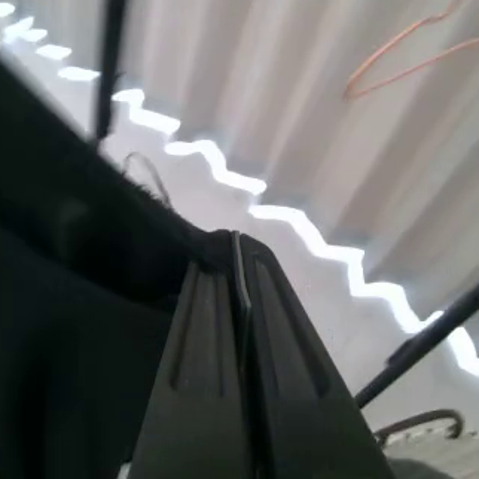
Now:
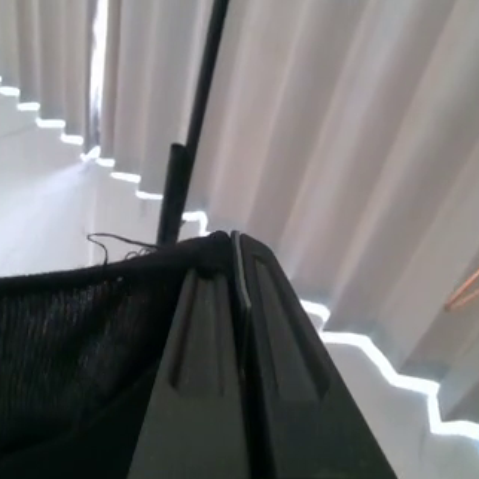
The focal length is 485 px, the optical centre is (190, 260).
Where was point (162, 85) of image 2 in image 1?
out of view
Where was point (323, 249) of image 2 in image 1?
[259, 124]
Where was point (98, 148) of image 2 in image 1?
[27, 25]
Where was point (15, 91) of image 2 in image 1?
out of view
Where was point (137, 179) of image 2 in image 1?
[71, 59]
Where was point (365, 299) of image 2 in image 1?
[298, 173]
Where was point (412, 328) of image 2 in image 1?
[340, 197]
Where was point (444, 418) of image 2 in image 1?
[366, 280]
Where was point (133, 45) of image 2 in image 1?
out of view
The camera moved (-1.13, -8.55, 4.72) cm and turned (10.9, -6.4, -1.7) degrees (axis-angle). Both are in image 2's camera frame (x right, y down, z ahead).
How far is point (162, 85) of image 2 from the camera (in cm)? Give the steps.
Same point in image 1: out of view, so can't triangulate
Depth ≈ 158.4 cm
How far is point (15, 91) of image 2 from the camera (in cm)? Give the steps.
Same point in image 1: out of view, so can't triangulate
Depth ≈ 230.3 cm
